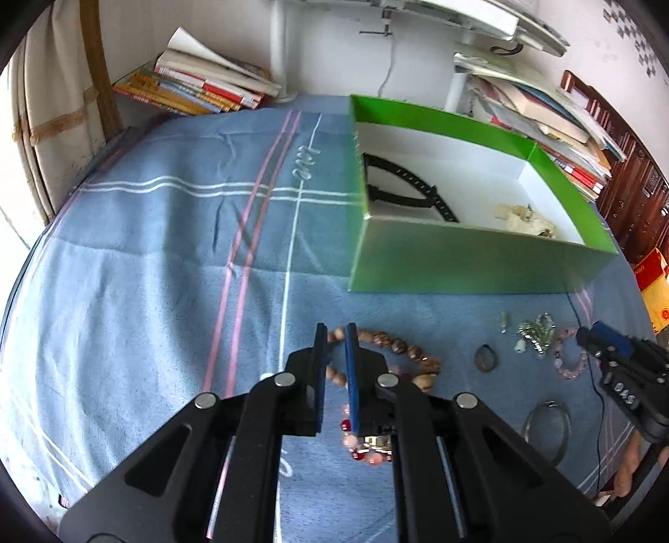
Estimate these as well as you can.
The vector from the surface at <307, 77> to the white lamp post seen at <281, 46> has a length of 0.116 m.
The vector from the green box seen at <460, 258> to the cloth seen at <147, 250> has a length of 0.251 m.
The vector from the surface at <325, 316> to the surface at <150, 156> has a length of 0.347 m.
